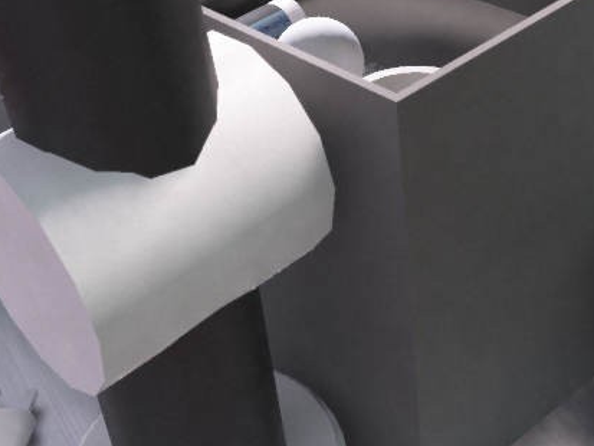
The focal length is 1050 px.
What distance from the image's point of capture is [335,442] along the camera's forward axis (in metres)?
0.483

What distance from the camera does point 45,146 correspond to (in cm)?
34.0

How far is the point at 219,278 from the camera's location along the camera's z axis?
0.367m

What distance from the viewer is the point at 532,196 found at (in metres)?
0.438

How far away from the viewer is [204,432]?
16.45 inches

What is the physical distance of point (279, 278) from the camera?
49.1 centimetres

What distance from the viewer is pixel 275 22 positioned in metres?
0.807

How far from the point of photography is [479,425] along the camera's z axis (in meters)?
0.489
